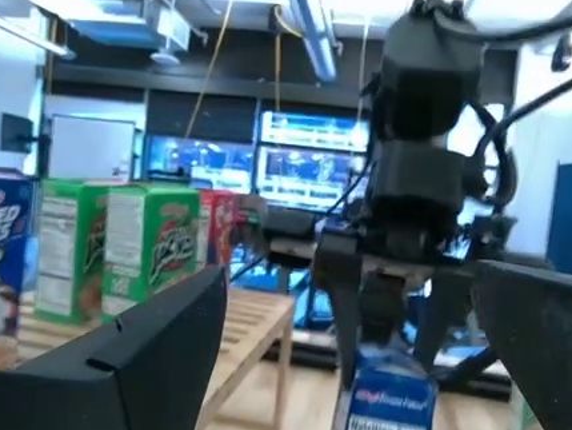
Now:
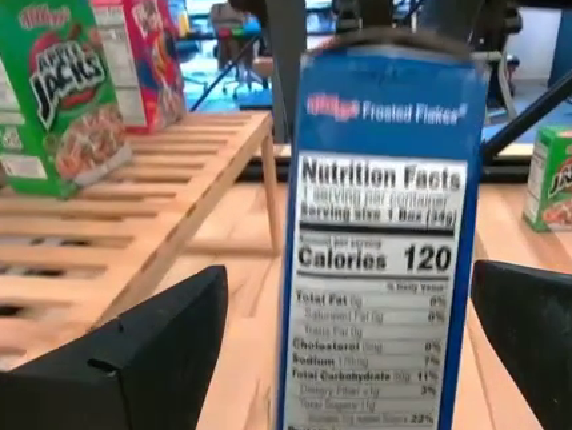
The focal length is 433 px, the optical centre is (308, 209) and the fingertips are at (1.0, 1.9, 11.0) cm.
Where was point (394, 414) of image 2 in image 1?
out of view
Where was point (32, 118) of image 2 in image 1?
[145, 274]
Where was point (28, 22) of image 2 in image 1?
[165, 211]
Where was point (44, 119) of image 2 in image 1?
[151, 276]
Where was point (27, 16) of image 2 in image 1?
[165, 208]
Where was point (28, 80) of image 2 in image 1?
[152, 248]
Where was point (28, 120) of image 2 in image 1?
[141, 275]
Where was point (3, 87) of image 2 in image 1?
[133, 250]
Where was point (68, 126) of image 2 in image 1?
[161, 283]
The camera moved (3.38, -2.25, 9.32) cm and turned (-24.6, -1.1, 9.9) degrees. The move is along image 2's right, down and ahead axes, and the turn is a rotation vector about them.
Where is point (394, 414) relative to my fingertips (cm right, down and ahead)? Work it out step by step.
Match in image 1: out of view, so can't triangulate
Depth by eye ≈ 9.1 cm
Right of the camera = (x - centre x) × depth / focal length = (394 - 308) × 9.1 / 433 = 1.8 cm
Down from the camera = (y - centre y) × depth / focal length = (414 - 209) × 9.1 / 433 = 4.3 cm
Offset = (right, down, depth) - fingertips = (1.8, 4.3, 9.1) - (1.0, 1.9, 11.0) = (0.8, 2.4, -1.9) cm
Between the fingers? maybe
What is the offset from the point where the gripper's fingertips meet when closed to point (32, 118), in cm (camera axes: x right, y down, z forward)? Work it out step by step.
Match in image 1: (145, 274)
Lens distortion: small
With the camera's turn undone = (145, 274) rotated by (24.6, 1.1, -9.9) degrees = (149, 113)
Parallax in x = 149 - 32 = 117 px
Pixels from centre = 149 - 308 = -159 px
Depth = (focal length × move right - pixels from centre × move ahead) / parallax = (433 × 3.38 - (-159) × 9.32) / 117 = (1463.54 - (-1481.88)) / 117 = 2945.42 / 117 = 25.2 cm
Right of the camera ≈ -16.3 cm
Down from the camera ≈ -5.3 cm
Offset = (right, down, depth) - fingertips = (-16.3, -5.3, 25.2) - (1.0, 1.9, 11.0) = (-17.3, -7.2, 14.2) cm
Between the fingers? no
